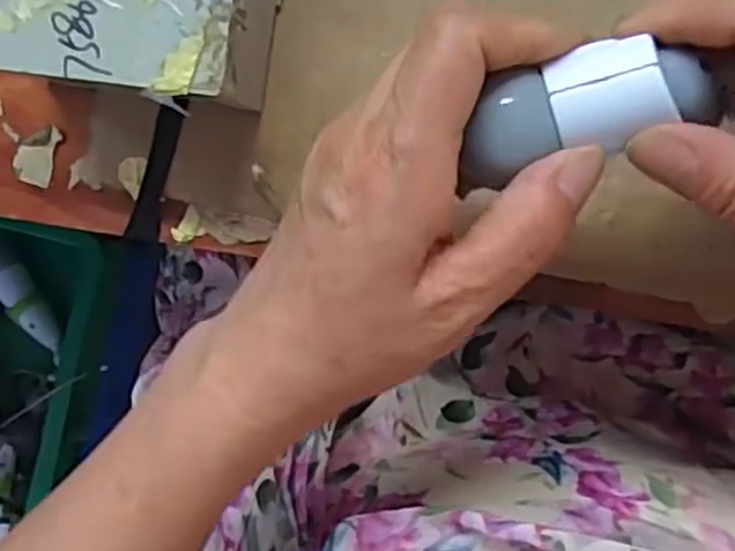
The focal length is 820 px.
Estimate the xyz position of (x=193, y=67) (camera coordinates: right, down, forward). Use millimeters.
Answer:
(-59, -70, 268)

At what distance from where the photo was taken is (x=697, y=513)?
0.32 metres

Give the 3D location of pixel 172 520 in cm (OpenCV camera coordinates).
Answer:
(-6.0, 7.4, 25.4)

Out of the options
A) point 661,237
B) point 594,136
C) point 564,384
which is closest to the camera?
point 594,136

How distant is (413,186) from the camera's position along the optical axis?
0.21 m

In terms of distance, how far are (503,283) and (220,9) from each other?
13.1 centimetres

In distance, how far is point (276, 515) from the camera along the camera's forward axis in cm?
34.0

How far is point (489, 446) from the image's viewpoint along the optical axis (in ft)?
1.14

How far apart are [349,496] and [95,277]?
343 mm

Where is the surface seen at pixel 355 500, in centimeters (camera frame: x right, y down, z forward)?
(-0.6, 8.9, 33.6)

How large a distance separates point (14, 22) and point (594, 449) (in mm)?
275

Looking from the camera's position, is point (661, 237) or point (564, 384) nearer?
point (661, 237)

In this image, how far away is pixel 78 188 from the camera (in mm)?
333

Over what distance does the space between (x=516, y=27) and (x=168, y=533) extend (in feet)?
0.60

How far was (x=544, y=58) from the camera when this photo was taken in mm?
225

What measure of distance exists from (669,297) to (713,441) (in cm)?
10.1

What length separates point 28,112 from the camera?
33.4 cm

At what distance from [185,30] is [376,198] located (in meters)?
0.10

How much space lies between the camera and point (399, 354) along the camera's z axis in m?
0.23

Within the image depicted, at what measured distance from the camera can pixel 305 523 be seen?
331 mm

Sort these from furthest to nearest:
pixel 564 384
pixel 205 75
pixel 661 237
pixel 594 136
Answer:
pixel 564 384 → pixel 661 237 → pixel 205 75 → pixel 594 136
